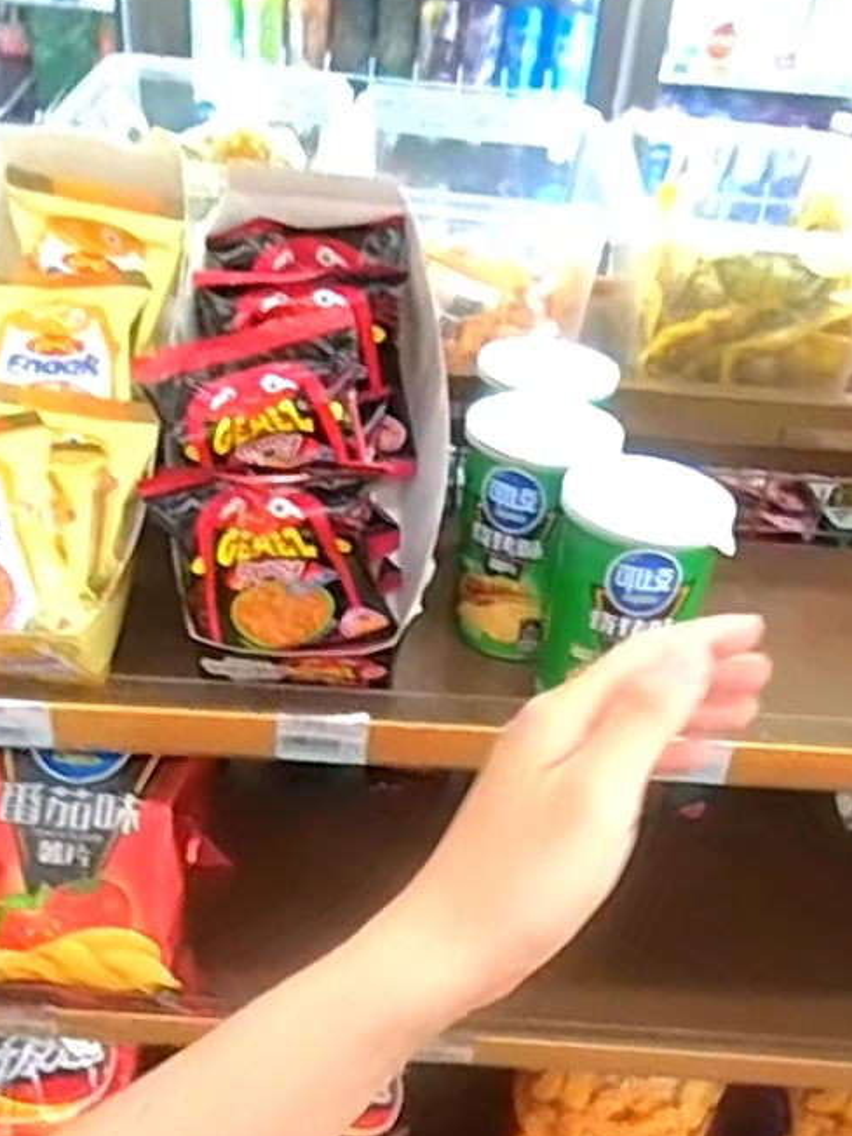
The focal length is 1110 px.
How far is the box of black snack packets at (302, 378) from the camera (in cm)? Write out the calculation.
Opposite edges: (286, 169), (286, 683)
Actual size ≈ 24.4 cm
Size in pixels = 683 − 169 = 514 px
Distance = focal length × actual size ÷ size in pixels = 1110 × 24.4 ÷ 514 = 52.7 cm
